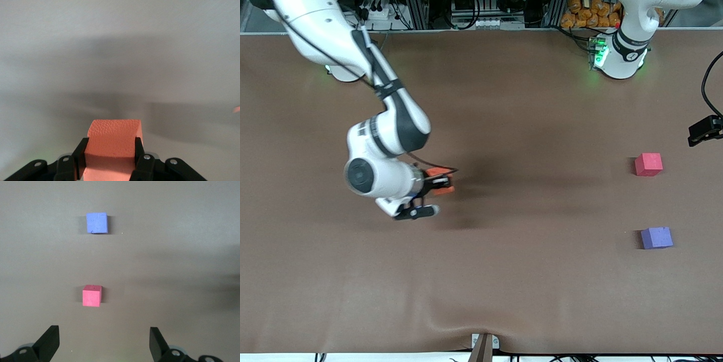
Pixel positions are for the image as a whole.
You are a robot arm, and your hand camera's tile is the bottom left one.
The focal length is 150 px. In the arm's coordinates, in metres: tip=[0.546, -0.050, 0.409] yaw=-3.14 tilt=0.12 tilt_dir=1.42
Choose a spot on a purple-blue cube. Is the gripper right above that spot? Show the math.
Purple-blue cube: at (97, 222)
Spot straight below the gripper: (113, 270)
Gap right in the picture ≈ -0.047 m
Gap up in the picture ≈ 0.161 m
Picture right, in the arm's axes = (cos(yaw), sin(yaw)) = (cos(-3.14), sin(-3.14)) = (-1.000, -0.002)
Picture up, in the arm's axes = (-sin(yaw), cos(yaw)) = (0.002, -1.000)
Move = gap right × picture right + gap up × picture up = -0.047 × (-1.000, -0.002) + 0.161 × (0.002, -1.000) = (0.047, -0.161) m
Goal = tip + move = (0.546, -0.050) + (0.047, -0.161) = (0.593, -0.211) m
Distance to move = √(0.047² + (-0.161)²) = 0.168 m
Lined up (within 0.02 m)? 0.168 ≥ 0.02, so no
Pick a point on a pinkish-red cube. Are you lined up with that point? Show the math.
Pinkish-red cube: at (92, 296)
Spot straight below the gripper: (113, 270)
Gap right in the picture ≈ -0.076 m
Gap up in the picture ≈ -0.079 m
Picture right, in the arm's axes = (cos(yaw), sin(yaw)) = (cos(-3.14), sin(-3.14)) = (-1.000, -0.002)
Picture up, in the arm's axes = (-sin(yaw), cos(yaw)) = (0.002, -1.000)
Move = gap right × picture right + gap up × picture up = -0.076 × (-1.000, -0.002) + (-0.079) × (0.002, -1.000) = (0.076, 0.079) m
Goal = tip + move = (0.546, -0.050) + (0.076, 0.079) = (0.622, 0.029) m
Distance to move = √(0.076² + 0.079²) = 0.110 m
Lined up (within 0.02 m)? 0.110 ≥ 0.02, so no
